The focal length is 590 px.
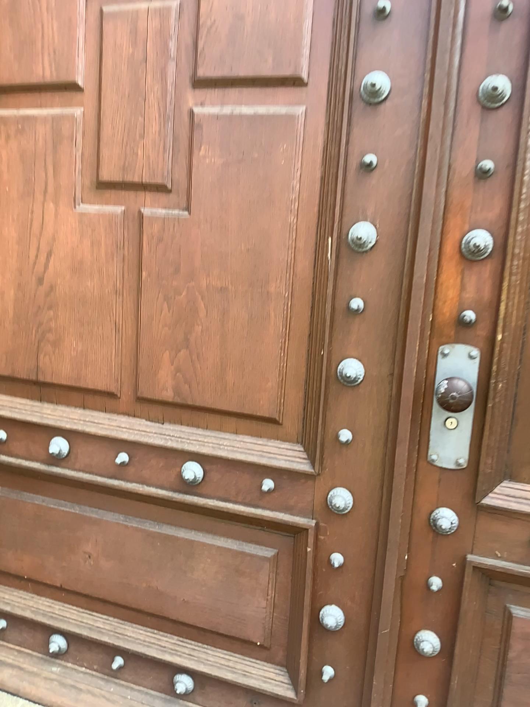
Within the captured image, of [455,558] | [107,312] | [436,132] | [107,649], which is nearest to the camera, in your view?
[436,132]

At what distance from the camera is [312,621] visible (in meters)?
1.45

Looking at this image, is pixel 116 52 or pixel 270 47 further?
pixel 116 52

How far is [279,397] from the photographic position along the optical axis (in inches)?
56.1

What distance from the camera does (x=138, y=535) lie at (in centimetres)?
160

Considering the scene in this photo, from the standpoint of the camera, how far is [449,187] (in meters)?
1.25

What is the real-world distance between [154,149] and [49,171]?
0.32 metres

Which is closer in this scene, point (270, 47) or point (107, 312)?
point (270, 47)

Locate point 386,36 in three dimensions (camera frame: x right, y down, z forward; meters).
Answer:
(0.26, -0.65, 1.24)

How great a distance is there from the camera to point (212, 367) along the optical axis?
4.82ft

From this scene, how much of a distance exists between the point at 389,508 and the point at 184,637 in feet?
2.27

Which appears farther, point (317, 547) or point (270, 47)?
point (317, 547)

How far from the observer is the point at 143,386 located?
1.54m

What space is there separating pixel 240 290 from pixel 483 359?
0.57 meters

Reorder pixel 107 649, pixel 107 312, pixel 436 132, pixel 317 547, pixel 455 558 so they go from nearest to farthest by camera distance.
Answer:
1. pixel 436 132
2. pixel 455 558
3. pixel 317 547
4. pixel 107 312
5. pixel 107 649

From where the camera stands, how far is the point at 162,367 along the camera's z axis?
151 centimetres

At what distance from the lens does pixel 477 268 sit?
4.10ft

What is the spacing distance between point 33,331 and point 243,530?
79cm

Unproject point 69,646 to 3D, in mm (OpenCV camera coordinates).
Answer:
(-563, 868, 1700)

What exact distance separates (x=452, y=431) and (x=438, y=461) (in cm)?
8

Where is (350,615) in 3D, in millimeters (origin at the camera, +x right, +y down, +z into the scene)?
(208, 648, 1413)

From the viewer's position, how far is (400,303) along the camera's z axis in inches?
50.9

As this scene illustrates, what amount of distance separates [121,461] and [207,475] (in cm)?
25
